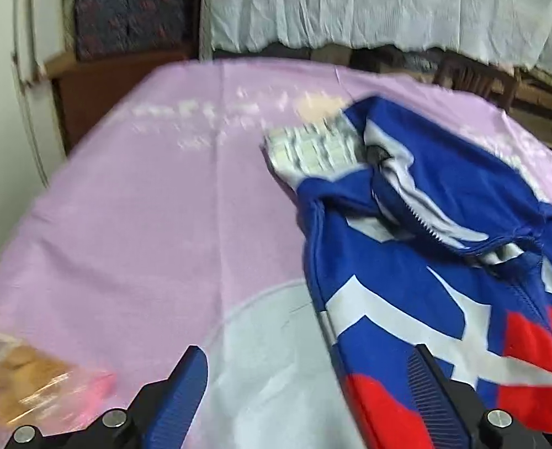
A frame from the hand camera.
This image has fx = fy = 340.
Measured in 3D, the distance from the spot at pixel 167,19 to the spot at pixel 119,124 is 41.8 in.
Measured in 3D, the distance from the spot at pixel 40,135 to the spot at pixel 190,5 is 31.5 in.
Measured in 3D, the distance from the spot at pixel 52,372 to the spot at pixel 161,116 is 15.6 in.
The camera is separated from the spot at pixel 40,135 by 44.5 in.
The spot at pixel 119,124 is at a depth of 17.0 in.
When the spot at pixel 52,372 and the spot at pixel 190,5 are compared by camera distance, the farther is the spot at pixel 190,5.
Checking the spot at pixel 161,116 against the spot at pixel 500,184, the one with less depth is the spot at pixel 500,184.
